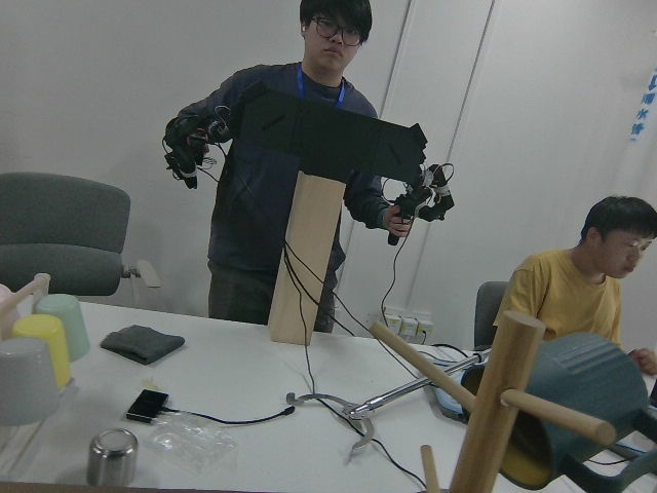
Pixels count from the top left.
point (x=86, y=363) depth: 0.9 m
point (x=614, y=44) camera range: 2.6 m
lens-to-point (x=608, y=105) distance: 2.7 m
